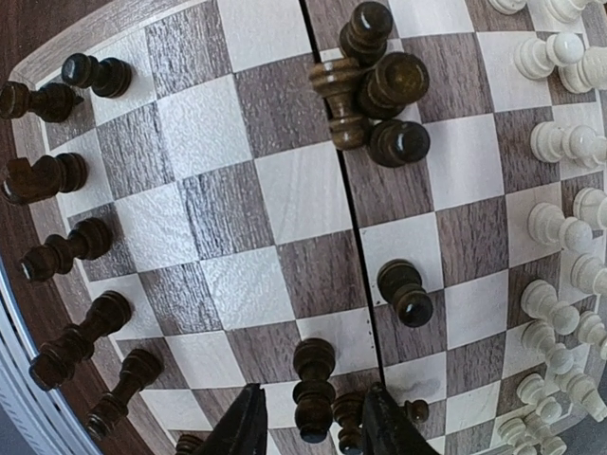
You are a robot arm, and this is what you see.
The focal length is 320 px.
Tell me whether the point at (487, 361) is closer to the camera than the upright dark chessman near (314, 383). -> No
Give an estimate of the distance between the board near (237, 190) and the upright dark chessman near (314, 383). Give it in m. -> 0.070 meters
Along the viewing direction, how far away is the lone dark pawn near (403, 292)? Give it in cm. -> 9.3 centimeters
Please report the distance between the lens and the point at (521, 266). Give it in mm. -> 111 millimeters
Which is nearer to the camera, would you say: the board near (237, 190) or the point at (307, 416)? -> The point at (307, 416)
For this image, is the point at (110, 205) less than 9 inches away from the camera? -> Yes
